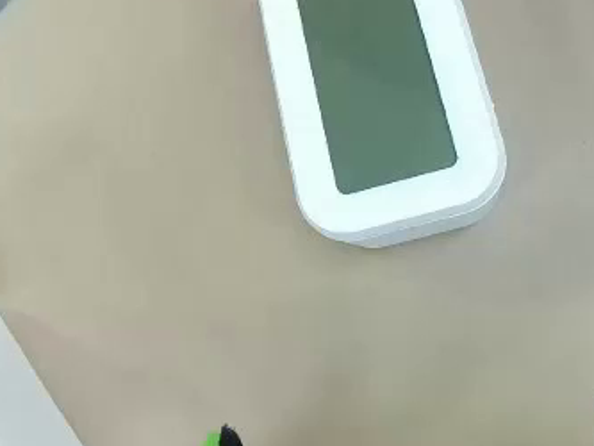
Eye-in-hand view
1. How far does the spot at column 477, row 280 lie from the point of view of this shot? Tell me briefly.
Approximately 0.237 m.
2. How far away does the spot at column 106, row 427 sit from the point where this was shot? Tell me briefly.
Approximately 0.279 m.
3. What's the camera depth reading for the spot at column 443, row 4? Tell me briefly.
About 0.209 m.
4. Depth to the spot at column 327, row 256, please. Answer in a sentence.
That's 0.257 m.
5. the depth at the spot at column 300, row 327? Tell me briefly.
Depth: 0.256 m.
6. please estimate depth for the spot at column 546, row 436
Tell me briefly.
Roughly 0.221 m from the viewpoint.
